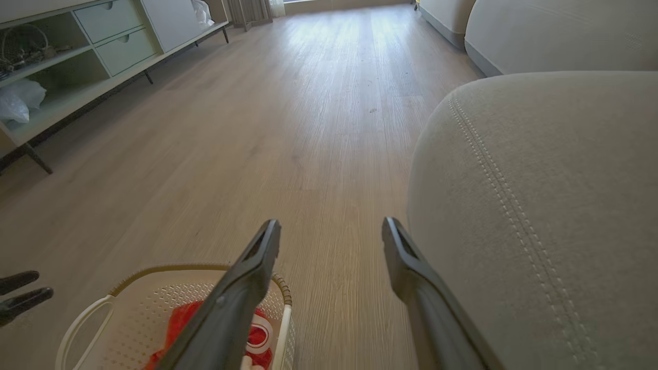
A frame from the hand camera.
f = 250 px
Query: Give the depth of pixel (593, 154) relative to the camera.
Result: 19.2 centimetres
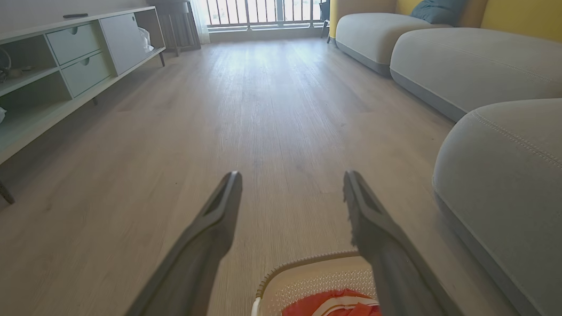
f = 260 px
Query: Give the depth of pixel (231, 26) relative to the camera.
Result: 329.2 centimetres
